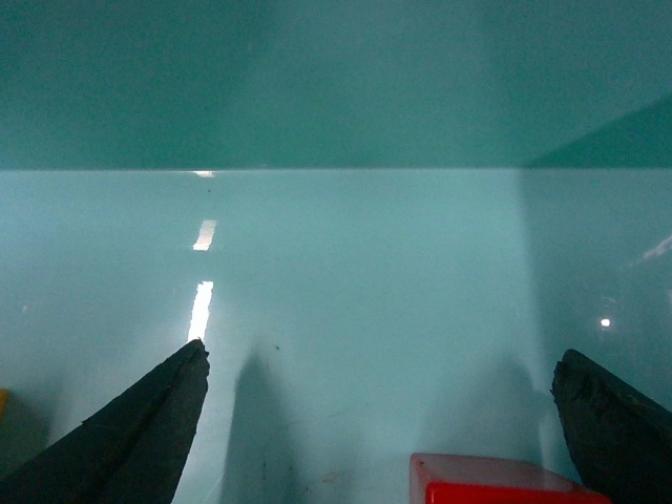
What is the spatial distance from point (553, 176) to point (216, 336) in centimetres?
10.7

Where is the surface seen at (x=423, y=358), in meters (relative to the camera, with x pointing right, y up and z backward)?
(0.021, -0.025, -0.110)

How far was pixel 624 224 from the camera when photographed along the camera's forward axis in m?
0.12

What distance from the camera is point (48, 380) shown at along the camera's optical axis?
11.5cm

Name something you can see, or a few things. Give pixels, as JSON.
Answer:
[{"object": "red block", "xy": [495, 481]}]

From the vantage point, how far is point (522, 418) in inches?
4.07

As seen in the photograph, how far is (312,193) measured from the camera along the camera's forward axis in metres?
0.13

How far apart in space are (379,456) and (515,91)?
9.3 cm

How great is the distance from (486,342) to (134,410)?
0.08m

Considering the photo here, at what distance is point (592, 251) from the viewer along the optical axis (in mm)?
116

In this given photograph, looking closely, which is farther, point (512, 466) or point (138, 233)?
point (138, 233)

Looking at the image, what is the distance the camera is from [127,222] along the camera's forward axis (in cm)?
12.8

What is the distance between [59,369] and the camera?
0.12 meters

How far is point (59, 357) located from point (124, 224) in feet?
0.14

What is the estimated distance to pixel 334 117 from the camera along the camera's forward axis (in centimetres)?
10.7

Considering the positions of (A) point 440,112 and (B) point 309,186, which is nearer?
(A) point 440,112

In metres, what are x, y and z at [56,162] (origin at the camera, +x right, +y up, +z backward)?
(-0.089, 0.031, -0.131)
